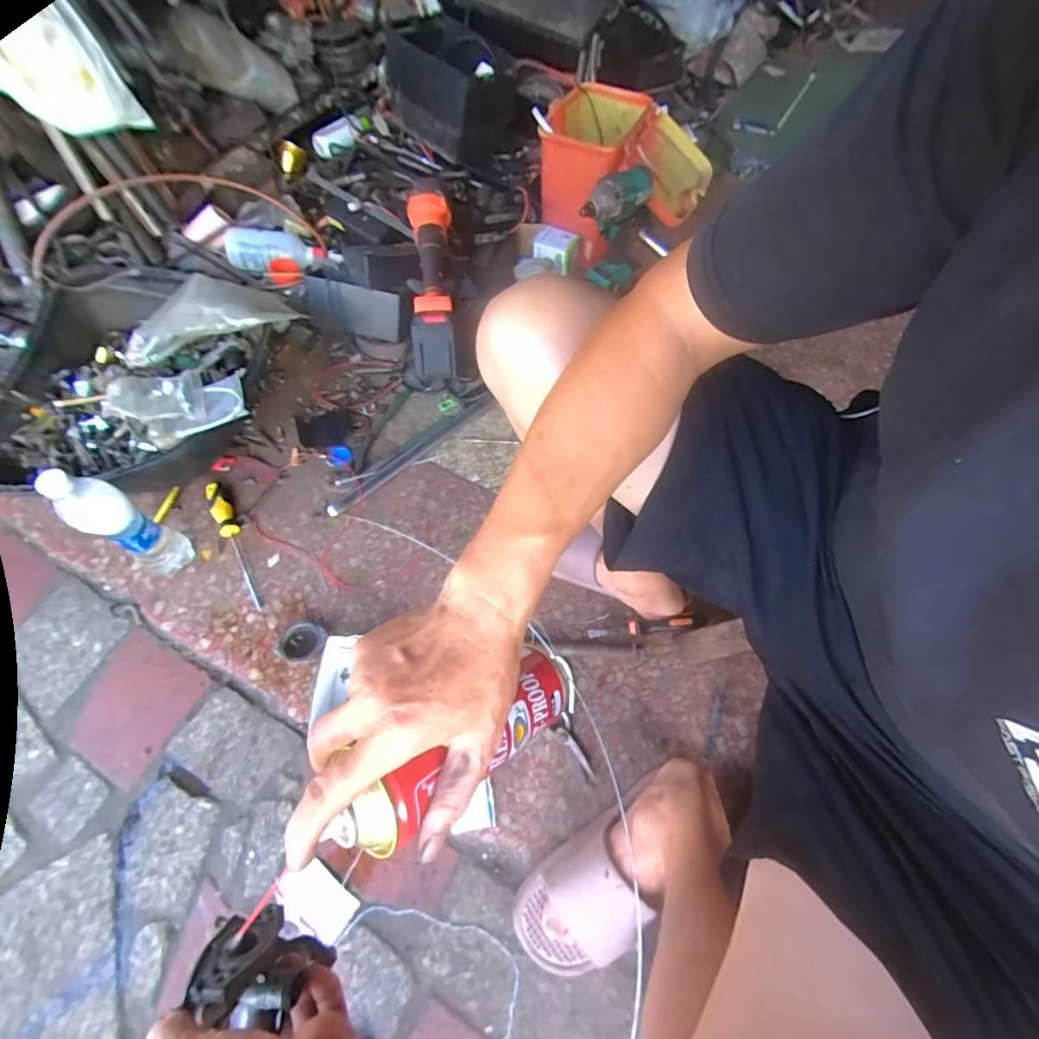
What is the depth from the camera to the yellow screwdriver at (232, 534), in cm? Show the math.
Opposite edges: (212, 481), (260, 610)
Actual size parallel to the image plane ~ 21.2 cm
Size in pixels = sqrt((260 - 212)**2 + (610 - 481)**2) = 138 px
Focal length ~ 480 px
Distance from the camera = focal length * actual size / size in pixels = 480 * 21.2 / 138 = 73.7 cm
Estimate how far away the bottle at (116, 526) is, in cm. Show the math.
Opposite edges: (36, 476), (194, 559)
Actual size parallel to the image plane ~ 23.7 cm
Size in pixels = sqrt((194 - 36)**2 + (559 - 476)**2) = 178 px
Distance from the camera = focal length * actual size / size in pixels = 480 * 23.7 / 178 = 63.9 cm
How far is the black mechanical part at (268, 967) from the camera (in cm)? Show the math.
Opposite edges: (282, 907), (195, 1020)
Actual size parallel to the image plane ~ 9.2 cm
Size in pixels = sqrt((282 - 195)**2 + (1020 - 907)**2) = 143 px
Distance from the camera = focal length * actual size / size in pixels = 480 * 9.2 / 143 = 30.9 cm
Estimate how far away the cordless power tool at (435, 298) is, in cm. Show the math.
Opposite edges: (427, 186), (435, 389)
Actual size parallel to the image plane ~ 33.7 cm
Size in pixels = sqrt((435 - 427)**2 + (389 - 186)**2) = 203 px
Distance from the camera = focal length * actual size / size in pixels = 480 * 33.7 / 203 = 79.7 cm
